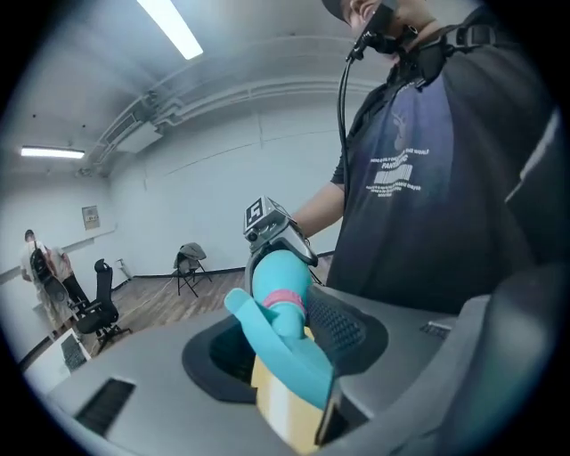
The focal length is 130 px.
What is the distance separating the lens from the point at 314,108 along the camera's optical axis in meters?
2.114

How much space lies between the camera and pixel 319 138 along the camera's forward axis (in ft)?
7.446

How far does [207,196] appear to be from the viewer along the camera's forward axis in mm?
2439

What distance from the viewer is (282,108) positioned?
2.105m

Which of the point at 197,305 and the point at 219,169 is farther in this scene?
the point at 219,169

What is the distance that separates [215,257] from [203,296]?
903 millimetres

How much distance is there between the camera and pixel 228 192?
8.028ft

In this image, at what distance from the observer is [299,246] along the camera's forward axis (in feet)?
0.714

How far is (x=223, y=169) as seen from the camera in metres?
2.340

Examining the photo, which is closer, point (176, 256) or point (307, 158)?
point (176, 256)

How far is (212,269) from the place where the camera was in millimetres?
2798

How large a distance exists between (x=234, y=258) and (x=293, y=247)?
9.328 ft

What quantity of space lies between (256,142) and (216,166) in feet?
2.932

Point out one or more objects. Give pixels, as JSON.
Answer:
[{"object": "pink collar", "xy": [283, 297]}]

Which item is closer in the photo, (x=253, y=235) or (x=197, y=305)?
(x=253, y=235)

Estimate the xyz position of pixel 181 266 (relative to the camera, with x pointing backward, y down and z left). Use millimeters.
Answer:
(-1927, 694, 1791)

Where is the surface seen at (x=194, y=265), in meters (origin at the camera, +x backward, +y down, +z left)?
(-2.164, 0.730, 1.679)

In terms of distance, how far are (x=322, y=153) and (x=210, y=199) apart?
2372 millimetres
